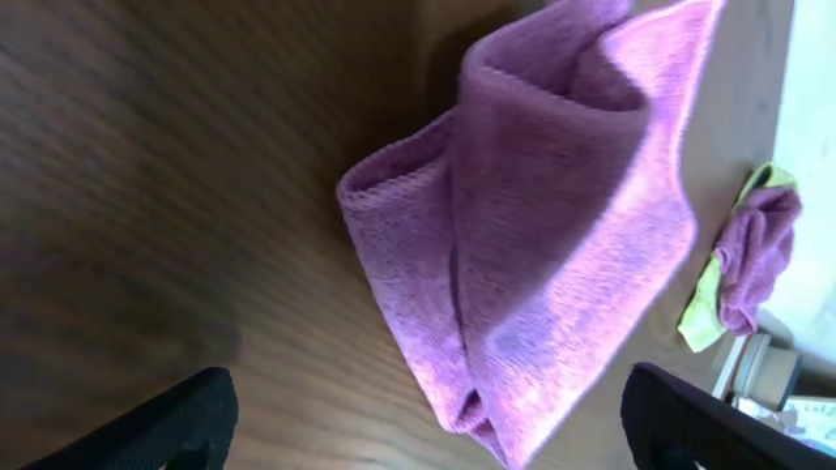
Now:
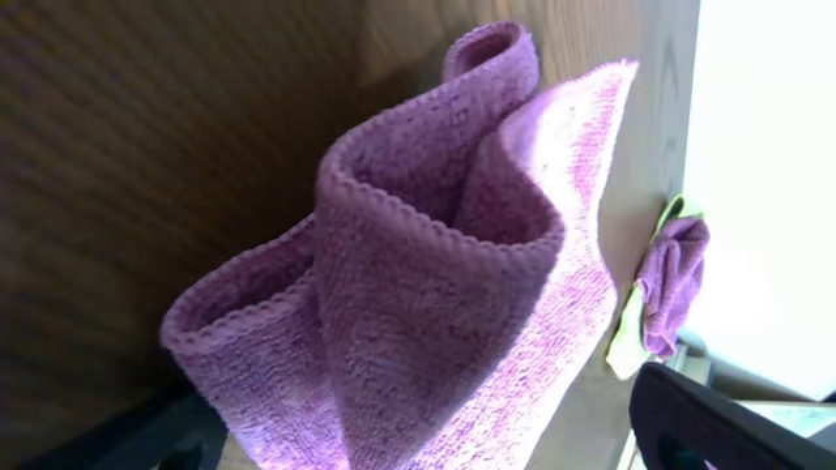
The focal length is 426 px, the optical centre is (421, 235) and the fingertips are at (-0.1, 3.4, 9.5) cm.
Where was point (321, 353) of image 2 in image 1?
[447, 224]
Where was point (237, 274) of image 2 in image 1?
[383, 162]
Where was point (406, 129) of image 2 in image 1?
[522, 41]
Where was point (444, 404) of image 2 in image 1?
[549, 257]
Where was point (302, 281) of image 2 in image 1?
[436, 162]
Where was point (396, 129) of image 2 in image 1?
[515, 40]
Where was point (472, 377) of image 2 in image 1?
[574, 236]
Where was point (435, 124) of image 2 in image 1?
[544, 39]
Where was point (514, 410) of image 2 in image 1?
[594, 314]
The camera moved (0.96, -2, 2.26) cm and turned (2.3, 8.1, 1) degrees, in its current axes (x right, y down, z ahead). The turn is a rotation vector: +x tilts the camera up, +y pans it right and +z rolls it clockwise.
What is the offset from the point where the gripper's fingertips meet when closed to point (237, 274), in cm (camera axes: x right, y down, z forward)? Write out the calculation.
In image 1: (383, 162)
Lens distortion: small
With the camera's turn undone = (383, 162) rotated by (-2.3, -8.1, -1) degrees = (320, 179)
Parallax in y = 179 - 274 = -95 px
Pixels from centre = 179 - 235 = -56 px
Depth = (focal length * move down - pixels from centre * move ahead) / parallax = (426 * (-2) - (-56) * 2.26) / (-95) = (-852 - (-126.56)) / (-95) = -725.44 / (-95) = 7.6 cm
Right of the camera = (x - centre x) * depth / focal length = (237 - 421) * 7.6 / 426 = -3.3 cm
Down from the camera = (y - centre y) * depth / focal length = (274 - 235) * 7.6 / 426 = 0.7 cm
Offset = (right, down, depth) - fingertips = (-3.3, 0.7, 7.6) - (-0.1, 3.4, 9.5) = (-3.2, -2.7, -1.9) cm
Between the fingers? no
